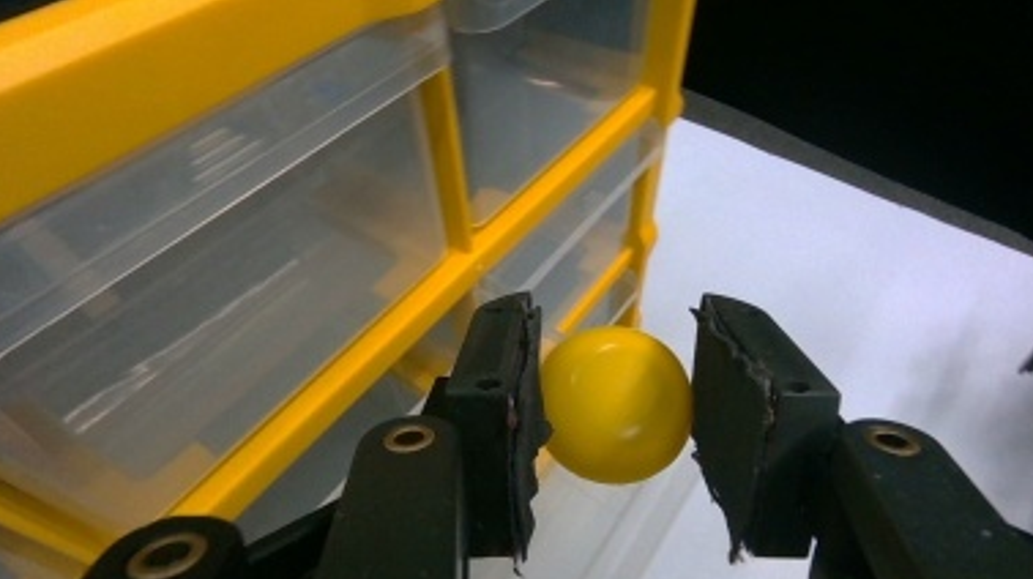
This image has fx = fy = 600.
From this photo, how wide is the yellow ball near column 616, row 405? 2.3 centimetres
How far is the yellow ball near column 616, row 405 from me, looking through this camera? 8.8 centimetres
